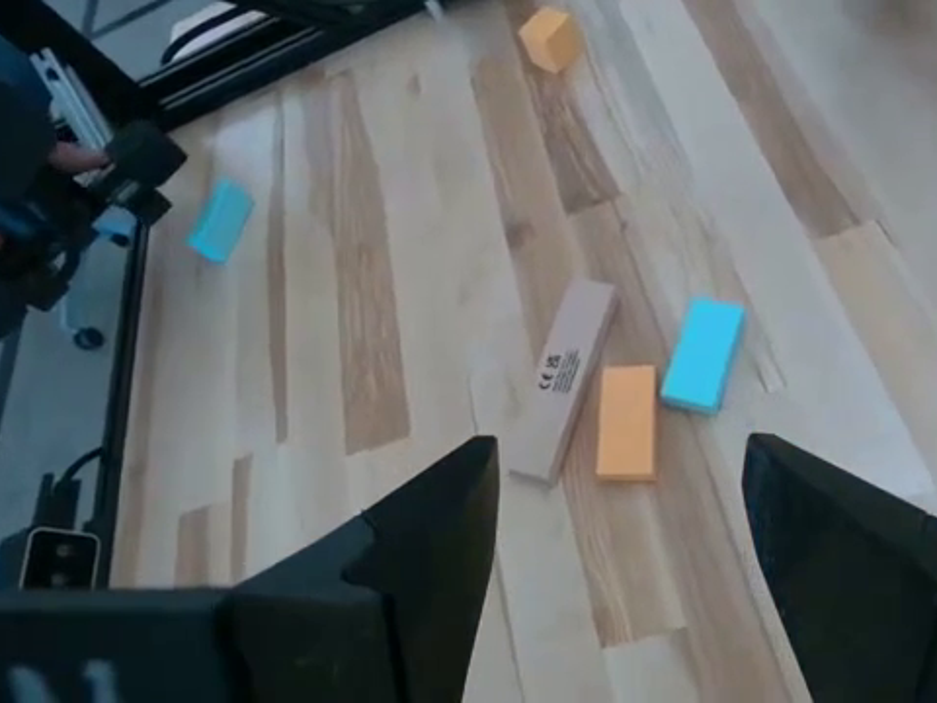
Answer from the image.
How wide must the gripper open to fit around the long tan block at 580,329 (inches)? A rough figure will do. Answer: 1 inch
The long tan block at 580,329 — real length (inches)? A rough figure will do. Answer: 5 inches
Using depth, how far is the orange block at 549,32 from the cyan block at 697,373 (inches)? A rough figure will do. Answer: 12 inches
